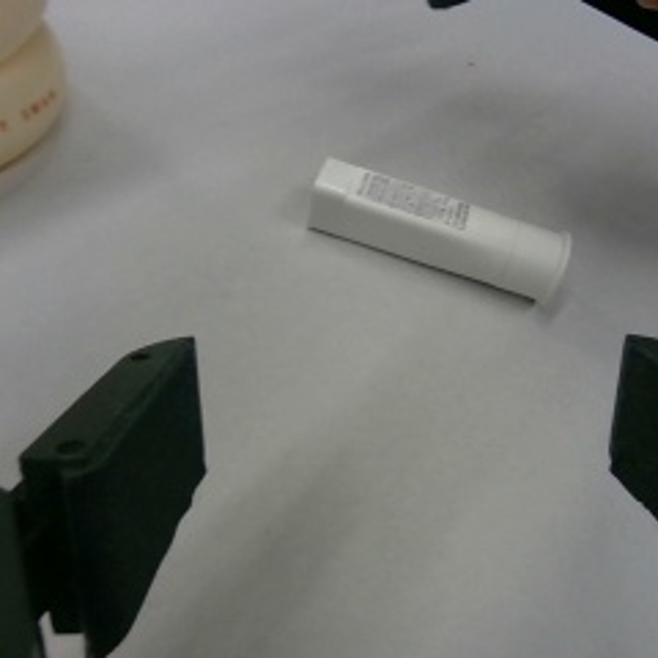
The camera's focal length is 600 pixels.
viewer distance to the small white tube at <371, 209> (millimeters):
205
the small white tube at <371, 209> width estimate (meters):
0.025
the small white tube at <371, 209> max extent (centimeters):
9.1
